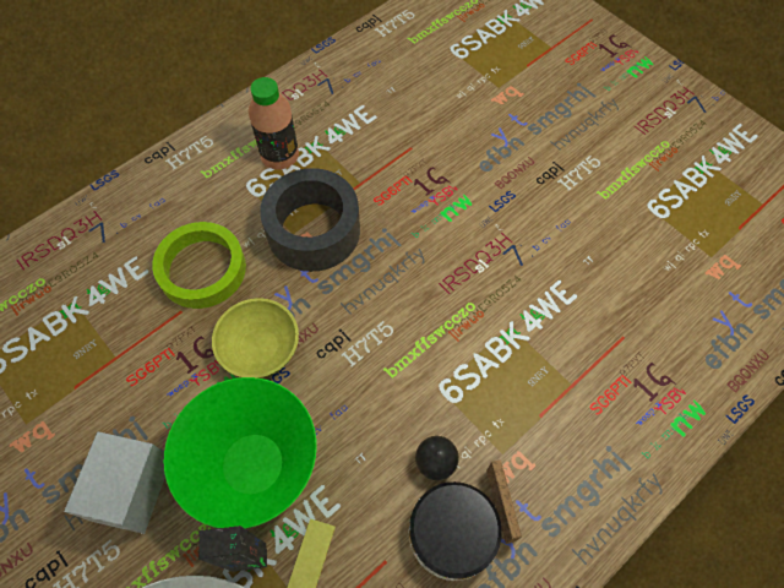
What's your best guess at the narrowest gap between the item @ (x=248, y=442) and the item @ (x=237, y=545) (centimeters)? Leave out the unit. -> 0.6
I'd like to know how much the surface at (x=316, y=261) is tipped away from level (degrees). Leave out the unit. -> 90
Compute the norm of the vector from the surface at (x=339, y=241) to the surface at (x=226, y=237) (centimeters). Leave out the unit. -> 13.5
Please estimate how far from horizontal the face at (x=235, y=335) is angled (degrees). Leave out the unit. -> 35
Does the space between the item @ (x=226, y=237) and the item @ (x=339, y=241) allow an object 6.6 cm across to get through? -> no
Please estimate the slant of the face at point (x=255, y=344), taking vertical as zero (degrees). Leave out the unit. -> 90
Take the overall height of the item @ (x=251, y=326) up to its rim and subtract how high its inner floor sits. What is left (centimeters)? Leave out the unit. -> 2.5
